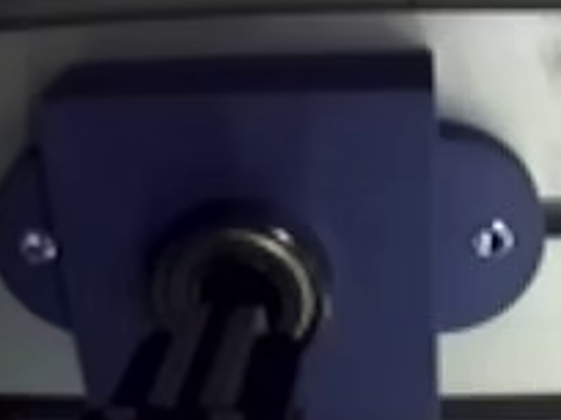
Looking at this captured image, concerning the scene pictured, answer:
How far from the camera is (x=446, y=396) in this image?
24.9 cm

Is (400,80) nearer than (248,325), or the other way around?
(248,325)

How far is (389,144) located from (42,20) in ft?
0.262

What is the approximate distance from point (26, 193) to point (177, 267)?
0.045 metres

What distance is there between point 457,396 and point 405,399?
0.135ft

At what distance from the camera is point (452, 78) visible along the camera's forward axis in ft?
0.683

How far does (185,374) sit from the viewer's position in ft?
0.504

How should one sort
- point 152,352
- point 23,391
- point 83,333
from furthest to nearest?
point 23,391
point 83,333
point 152,352

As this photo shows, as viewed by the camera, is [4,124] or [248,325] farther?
[4,124]

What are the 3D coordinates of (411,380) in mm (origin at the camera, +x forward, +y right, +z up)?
(209, 26, -34)

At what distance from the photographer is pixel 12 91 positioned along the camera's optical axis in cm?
22.0

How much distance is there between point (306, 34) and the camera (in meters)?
0.207

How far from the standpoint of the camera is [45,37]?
214 mm

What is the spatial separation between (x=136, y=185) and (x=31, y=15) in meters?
0.049

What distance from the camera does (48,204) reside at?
22.0 cm

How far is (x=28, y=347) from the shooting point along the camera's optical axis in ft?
0.815

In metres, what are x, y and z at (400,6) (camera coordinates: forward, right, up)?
(0.205, 0.023, 0.040)

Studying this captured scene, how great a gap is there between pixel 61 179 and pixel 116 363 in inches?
1.61

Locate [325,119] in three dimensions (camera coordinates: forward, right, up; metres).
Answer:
(0.189, 0.008, 0.016)

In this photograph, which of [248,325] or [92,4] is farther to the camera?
[92,4]

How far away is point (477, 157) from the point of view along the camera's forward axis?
0.675 ft

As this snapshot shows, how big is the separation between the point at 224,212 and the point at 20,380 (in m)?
0.089

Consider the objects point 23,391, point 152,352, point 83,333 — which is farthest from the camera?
point 23,391
